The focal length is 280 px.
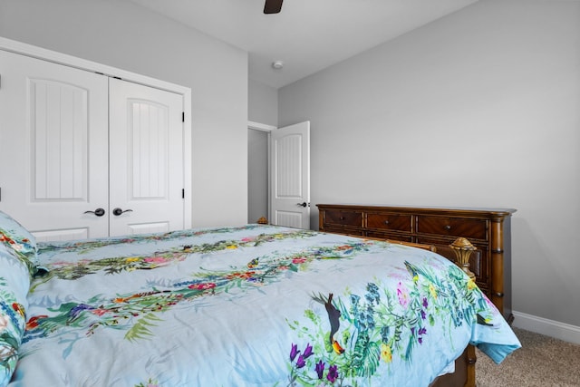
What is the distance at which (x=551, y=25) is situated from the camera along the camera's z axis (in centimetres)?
214

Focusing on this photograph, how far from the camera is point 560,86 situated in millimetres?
2102

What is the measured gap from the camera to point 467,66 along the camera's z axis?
2553 mm

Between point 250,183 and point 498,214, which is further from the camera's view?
point 250,183

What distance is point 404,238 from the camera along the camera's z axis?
96.0 inches

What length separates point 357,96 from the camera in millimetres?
3436

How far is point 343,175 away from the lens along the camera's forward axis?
3.58 m

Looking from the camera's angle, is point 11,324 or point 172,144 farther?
point 172,144

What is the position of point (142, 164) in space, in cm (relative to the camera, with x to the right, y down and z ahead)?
(-140, -28, 261)

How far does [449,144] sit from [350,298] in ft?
8.10

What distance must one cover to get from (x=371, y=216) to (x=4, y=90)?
3066mm

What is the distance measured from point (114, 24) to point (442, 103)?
10.2 ft

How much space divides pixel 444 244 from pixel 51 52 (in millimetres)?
3421

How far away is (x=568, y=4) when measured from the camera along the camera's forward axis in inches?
81.1

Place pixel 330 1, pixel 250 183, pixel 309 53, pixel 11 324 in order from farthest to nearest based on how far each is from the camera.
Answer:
pixel 250 183 → pixel 309 53 → pixel 330 1 → pixel 11 324

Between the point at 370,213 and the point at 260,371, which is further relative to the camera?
the point at 370,213

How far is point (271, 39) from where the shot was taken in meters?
3.09

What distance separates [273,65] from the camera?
12.2 feet

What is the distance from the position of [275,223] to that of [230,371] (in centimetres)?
383

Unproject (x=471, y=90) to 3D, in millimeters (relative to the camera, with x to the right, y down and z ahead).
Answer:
(1667, -948, 2523)

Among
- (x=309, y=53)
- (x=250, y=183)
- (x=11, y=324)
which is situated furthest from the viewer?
(x=250, y=183)

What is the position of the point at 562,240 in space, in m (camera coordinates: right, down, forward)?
(2.07, 0.36, 2.09)

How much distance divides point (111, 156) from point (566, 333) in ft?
12.8
